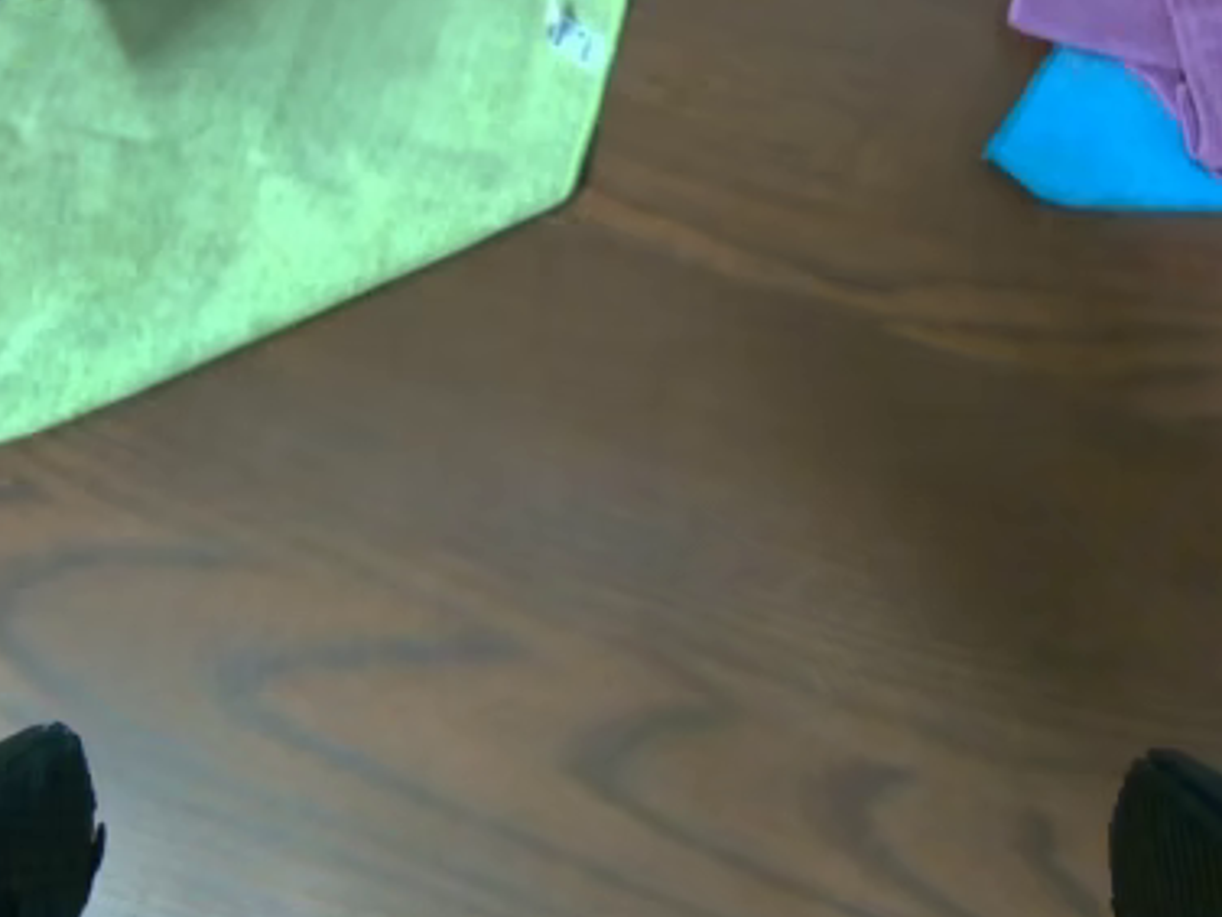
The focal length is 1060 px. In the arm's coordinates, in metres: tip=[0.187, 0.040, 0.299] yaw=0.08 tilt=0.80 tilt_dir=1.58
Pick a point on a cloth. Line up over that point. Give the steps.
Cloth: pixel (268, 99)
Spot straight below the gripper: (536, 841)
Error right in the image ≈ -0.129 m
Error up in the image ≈ 0.312 m
Image right, in the arm's axes = (cos(yaw), sin(yaw)) = (cos(0.08), sin(0.08)) = (0.997, 0.080)
Image up, in the arm's axes = (-sin(yaw), cos(yaw)) = (-0.080, 0.997)
Move = error right × image right + error up × image up = -0.129 × (0.997, 0.080) + 0.312 × (-0.080, 0.997) = (-0.154, 0.301) m
Target = tip + move = (0.187, 0.040) + (-0.154, 0.301) = (0.033, 0.341) m
Distance to move = √((-0.154)² + 0.301²) = 0.338 m
Lined up before moving (within 0.02 m)? 0.338 ≥ 0.02, so no
